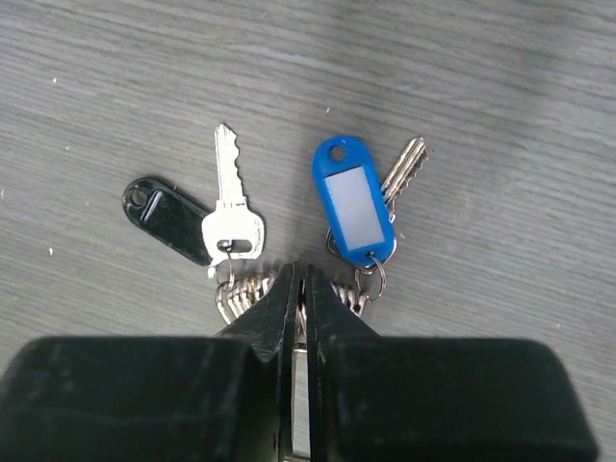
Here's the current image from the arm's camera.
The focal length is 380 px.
**Question:** Is distance camera to the black tag @ <167, 221> smaller than 4 in?
a: No
b: Yes
**Answer:** a

**Question:** Is distance camera to the blue tag @ <351, 202> smaller than 8 in?
a: No
b: Yes
**Answer:** b

**Question:** Is distance camera to the point at <38, 127> smaller than 10 in?
a: Yes
b: No
**Answer:** a

**Question:** Is distance camera to the silver key @ <231, 217> smaller than 8 in?
a: No
b: Yes
**Answer:** b

**Question:** Is distance camera to the point at <338, 316> smaller than 6.6 in?
a: Yes
b: No
**Answer:** a

